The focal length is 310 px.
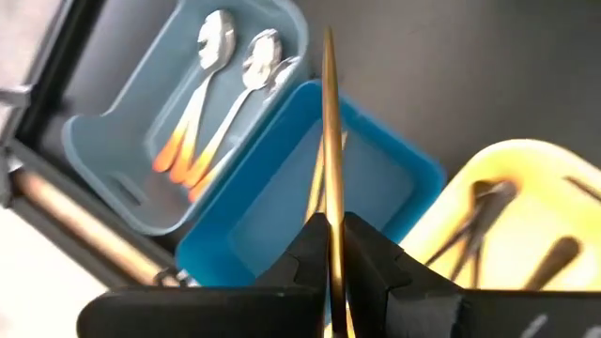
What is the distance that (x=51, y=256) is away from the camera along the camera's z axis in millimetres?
344

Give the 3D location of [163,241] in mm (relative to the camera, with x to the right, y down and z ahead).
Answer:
(-149, 74, 323)

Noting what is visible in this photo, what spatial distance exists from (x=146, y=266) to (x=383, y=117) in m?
0.29

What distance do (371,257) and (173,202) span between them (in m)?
0.26

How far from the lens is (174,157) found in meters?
0.32

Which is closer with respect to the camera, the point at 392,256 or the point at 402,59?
the point at 392,256

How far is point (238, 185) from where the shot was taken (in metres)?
0.26

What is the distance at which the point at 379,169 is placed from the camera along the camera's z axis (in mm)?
274

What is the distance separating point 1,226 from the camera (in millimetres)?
362

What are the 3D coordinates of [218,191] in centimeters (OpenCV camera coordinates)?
(-6.7, 1.5, 24.1)

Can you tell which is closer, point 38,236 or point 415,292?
point 415,292

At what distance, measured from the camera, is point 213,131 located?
1.021 ft

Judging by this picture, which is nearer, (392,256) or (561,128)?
(392,256)

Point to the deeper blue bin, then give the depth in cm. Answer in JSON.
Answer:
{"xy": [281, 211], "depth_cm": 29.4}

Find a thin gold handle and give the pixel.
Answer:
[330, 141]

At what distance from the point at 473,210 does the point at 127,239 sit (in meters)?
0.34

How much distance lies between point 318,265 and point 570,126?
282 mm

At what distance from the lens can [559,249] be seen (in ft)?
0.76

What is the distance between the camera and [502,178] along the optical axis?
239 mm
